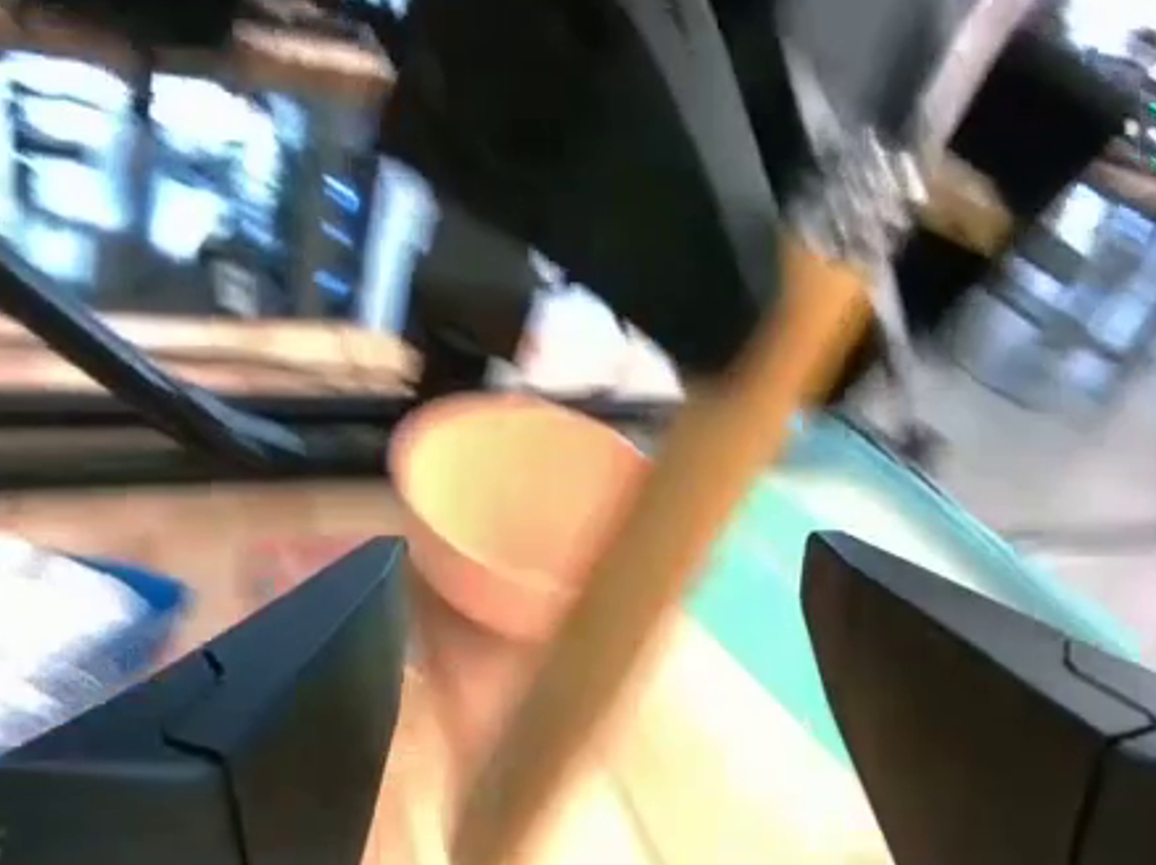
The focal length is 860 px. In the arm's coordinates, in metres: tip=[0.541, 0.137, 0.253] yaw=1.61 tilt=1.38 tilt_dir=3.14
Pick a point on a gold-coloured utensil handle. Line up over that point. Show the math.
Gold-coloured utensil handle: pixel (655, 560)
Spot straight below the gripper: (629, 580)
Error right in the picture ≈ 0.000 m
Error up in the picture ≈ -0.012 m, ignoring height (the point only appears above the landing spot because of the viewpoint)
Picture right, in the arm's axes = (cos(yaw), sin(yaw)) = (cos(1.61), sin(1.61)) = (-0.039, 0.999)
Picture up, in the arm's axes = (-sin(yaw), cos(yaw)) = (-0.999, -0.039)
Move = error right × picture right + error up × picture up = 0.000 × (-0.039, 0.999) + (-0.012) × (-0.999, -0.039) = (0.012, 0.000) m
Target = tip + move = (0.541, 0.137) + (0.012, 0.000) = (0.553, 0.137) m
Distance to move = √(0.012² + 0.000²) = 0.012 m
Lined up before the move (within 0.02 m)? 0.012 < 0.02, so yes
